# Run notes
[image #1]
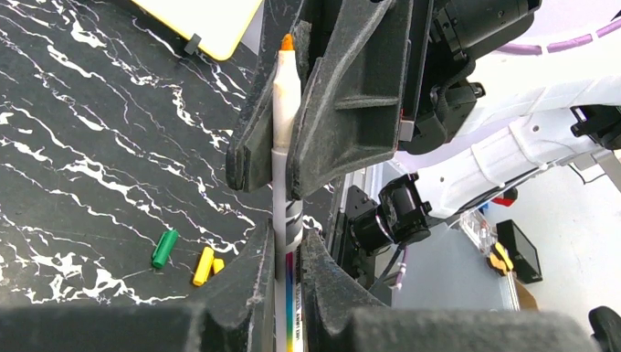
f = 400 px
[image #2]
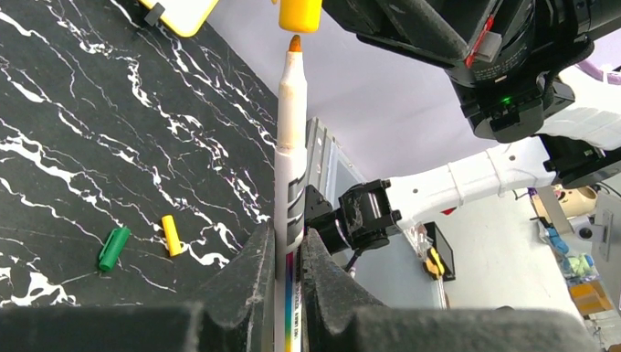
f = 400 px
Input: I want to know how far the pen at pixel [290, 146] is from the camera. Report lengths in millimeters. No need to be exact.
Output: 116 millimetres
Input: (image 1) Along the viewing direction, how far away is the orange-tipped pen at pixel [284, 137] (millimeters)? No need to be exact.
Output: 114 millimetres
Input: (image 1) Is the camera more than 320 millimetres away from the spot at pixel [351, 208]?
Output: Yes
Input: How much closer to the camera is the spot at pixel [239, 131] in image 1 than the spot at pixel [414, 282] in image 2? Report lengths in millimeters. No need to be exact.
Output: 781 millimetres
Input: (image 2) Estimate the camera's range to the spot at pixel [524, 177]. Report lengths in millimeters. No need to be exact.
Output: 472 millimetres
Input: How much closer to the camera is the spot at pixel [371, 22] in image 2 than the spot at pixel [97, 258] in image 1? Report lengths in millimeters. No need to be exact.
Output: 198 millimetres
